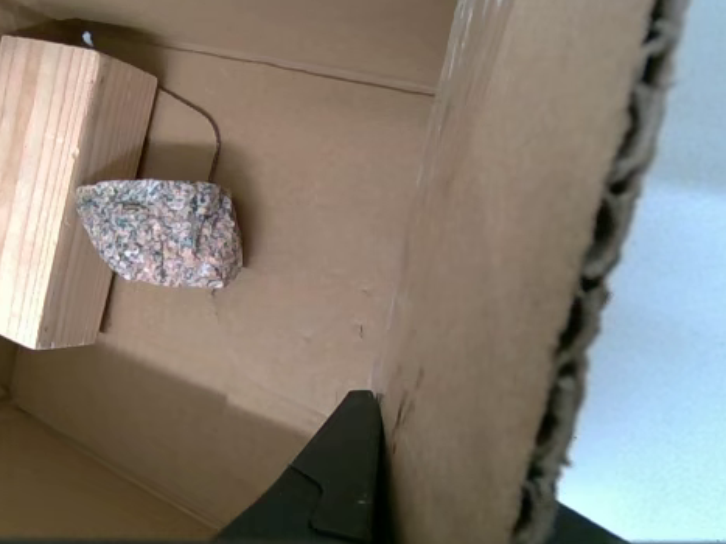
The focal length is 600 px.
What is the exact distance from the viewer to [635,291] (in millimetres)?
202

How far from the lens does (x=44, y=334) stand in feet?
0.80

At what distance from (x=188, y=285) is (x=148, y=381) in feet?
0.21

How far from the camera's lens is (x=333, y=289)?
23.3 cm

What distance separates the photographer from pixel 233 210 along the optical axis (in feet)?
0.80

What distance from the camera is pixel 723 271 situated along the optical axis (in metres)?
0.19

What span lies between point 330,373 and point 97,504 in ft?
0.38

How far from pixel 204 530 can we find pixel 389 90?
0.635ft

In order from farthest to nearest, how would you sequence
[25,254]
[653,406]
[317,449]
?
[25,254], [653,406], [317,449]

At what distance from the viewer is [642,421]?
20.0 centimetres

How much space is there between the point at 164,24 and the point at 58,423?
19.5 cm

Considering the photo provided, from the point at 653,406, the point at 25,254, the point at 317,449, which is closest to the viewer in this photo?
the point at 317,449

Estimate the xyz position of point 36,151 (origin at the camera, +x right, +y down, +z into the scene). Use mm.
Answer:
(-134, -50, 243)

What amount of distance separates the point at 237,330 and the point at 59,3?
0.15 m

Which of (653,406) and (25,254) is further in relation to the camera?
(25,254)

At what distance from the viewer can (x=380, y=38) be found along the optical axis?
0.581 ft

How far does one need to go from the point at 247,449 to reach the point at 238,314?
2.23 inches

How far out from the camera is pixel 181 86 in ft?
0.86

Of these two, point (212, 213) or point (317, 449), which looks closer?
point (317, 449)

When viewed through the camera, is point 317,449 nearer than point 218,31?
Yes

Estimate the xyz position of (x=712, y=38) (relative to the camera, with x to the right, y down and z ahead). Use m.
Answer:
(0.107, -0.072, 0.195)

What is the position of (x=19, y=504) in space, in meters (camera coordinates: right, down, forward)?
(-0.138, 0.093, 0.228)

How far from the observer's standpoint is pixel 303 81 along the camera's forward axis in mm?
240
